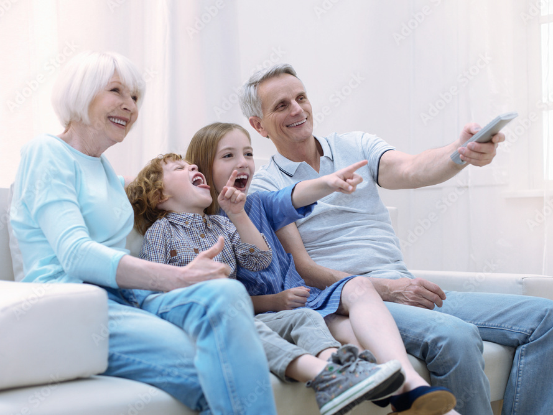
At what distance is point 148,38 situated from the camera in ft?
7.40

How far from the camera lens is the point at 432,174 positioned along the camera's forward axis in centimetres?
161

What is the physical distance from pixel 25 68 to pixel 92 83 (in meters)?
0.80

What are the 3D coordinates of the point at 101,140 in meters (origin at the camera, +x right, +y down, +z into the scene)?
(-0.44, -0.17, 1.33)

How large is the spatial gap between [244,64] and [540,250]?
1.67 m

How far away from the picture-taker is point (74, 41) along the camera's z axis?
2.03 m

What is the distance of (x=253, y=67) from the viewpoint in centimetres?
257

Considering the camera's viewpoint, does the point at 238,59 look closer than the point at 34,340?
No

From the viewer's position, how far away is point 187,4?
2317mm

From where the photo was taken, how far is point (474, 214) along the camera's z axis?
2745 mm

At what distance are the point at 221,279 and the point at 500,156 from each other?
81.0 inches

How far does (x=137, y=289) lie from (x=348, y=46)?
229cm

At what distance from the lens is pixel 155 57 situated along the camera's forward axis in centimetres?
226

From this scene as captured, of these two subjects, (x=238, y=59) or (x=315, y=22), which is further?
(x=315, y=22)

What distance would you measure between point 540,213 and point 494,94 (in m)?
0.64

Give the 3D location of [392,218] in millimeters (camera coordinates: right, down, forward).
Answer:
(449, 41, 2059)

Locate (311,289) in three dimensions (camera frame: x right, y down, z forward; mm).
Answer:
(106, 245, 1591)

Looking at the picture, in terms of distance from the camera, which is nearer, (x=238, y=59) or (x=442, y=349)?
(x=442, y=349)

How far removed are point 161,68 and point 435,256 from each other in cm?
177

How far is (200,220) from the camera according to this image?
58.0 inches

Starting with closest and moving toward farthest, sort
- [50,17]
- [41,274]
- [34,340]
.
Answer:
[34,340] → [41,274] → [50,17]

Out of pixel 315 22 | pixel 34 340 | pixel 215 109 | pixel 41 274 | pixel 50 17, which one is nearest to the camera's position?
pixel 34 340

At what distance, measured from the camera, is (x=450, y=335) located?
1253 mm
